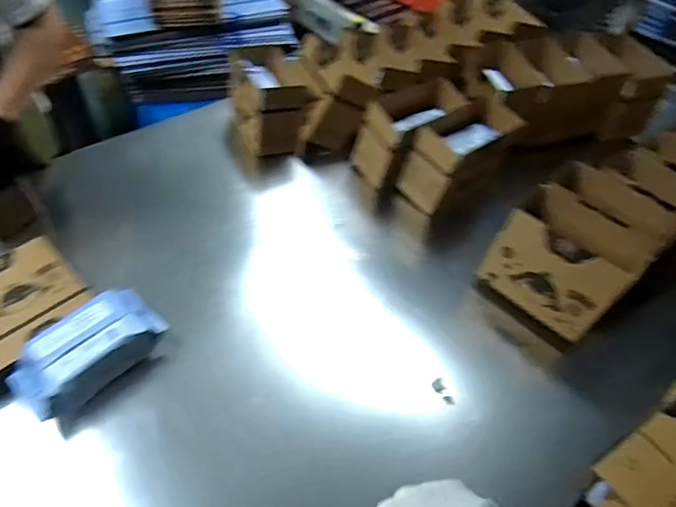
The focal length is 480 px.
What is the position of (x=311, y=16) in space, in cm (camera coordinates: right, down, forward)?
(-10.2, -84.6, 171.6)

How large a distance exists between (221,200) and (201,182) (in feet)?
0.223

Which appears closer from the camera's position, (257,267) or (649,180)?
(649,180)

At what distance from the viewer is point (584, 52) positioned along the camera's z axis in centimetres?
123.7

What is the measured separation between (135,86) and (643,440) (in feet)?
5.141

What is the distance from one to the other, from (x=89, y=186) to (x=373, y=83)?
29.05 inches

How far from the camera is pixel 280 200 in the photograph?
3.779 ft

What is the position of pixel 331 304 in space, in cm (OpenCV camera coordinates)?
(-2.0, 12.7, 119.9)

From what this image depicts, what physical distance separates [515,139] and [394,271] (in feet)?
1.694

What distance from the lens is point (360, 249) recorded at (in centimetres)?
112.8

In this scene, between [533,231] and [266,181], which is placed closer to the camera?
[533,231]

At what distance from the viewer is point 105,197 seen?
1169 millimetres

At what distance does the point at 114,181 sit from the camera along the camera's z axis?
116.6cm

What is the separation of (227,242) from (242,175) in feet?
0.600

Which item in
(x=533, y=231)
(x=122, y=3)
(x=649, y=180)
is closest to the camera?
(x=533, y=231)

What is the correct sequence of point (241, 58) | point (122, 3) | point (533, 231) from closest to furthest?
point (533, 231), point (241, 58), point (122, 3)

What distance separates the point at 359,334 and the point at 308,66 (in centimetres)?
63.2

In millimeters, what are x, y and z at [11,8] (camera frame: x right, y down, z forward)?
(-568, -428, 770)

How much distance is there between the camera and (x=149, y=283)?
123.3 cm

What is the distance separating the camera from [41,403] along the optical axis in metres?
0.606

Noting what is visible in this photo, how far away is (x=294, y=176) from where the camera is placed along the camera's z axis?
44.11 inches

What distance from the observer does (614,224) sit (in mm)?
785

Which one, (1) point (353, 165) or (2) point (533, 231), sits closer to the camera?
(2) point (533, 231)
